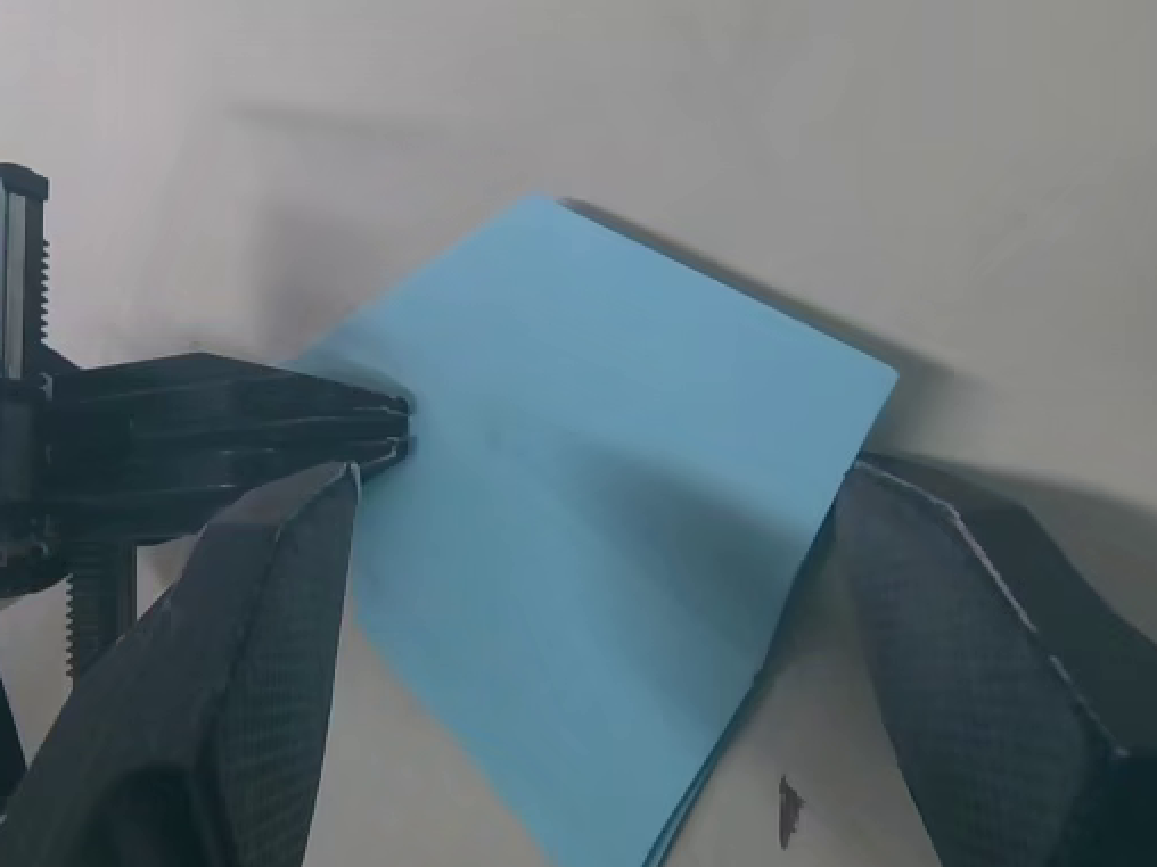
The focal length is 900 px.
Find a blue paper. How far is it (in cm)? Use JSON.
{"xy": [579, 554], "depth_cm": 12.5}
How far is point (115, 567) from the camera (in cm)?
18.0
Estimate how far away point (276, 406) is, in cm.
16.0
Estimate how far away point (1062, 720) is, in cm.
6.1
